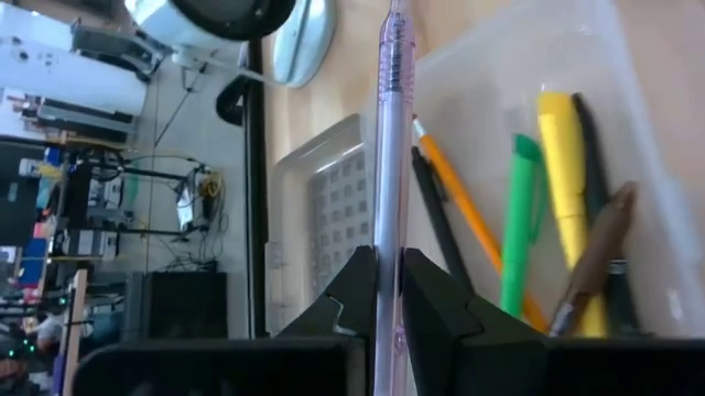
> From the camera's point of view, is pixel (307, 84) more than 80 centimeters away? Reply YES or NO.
NO
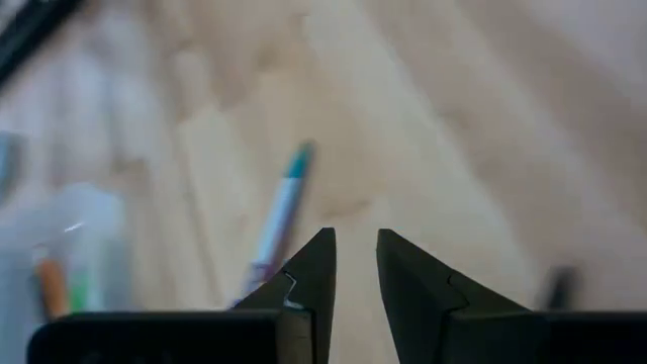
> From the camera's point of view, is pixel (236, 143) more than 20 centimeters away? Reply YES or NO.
YES
